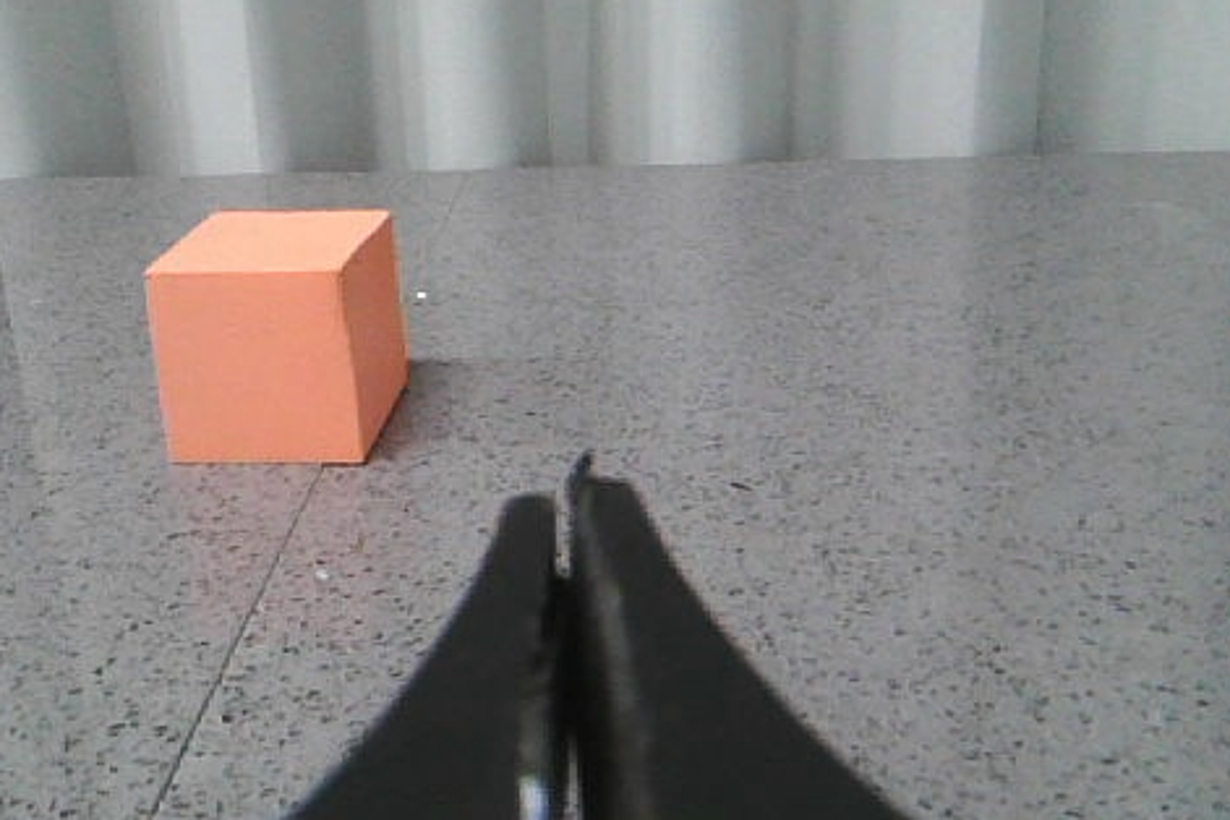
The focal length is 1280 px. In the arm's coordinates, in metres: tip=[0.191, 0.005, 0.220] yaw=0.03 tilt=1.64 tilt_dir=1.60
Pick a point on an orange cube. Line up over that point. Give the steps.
Orange cube: at (270, 338)
Where the gripper would land: below the image
Offset right in the image ≈ -0.089 m
Offset up in the image ≈ 0.252 m
Image right, in the arm's axes = (cos(yaw), sin(yaw)) = (cos(0.03), sin(0.03)) = (1.000, 0.030)
Image up, in the arm's axes = (-sin(yaw), cos(yaw)) = (-0.030, 1.000)
Move = offset right * image right + offset up * image up = -0.089 * (1.000, 0.030) + 0.252 * (-0.030, 1.000) = (-0.097, 0.249) m
New position = tip + move = (0.191, 0.005) + (-0.097, 0.249) = (0.094, 0.254) m
Distance to move = sqrt((-0.097)^2 + 0.249^2) = 0.267 m
Lined up before moving (within 0.02 m)? 0.267 >= 0.02, so no
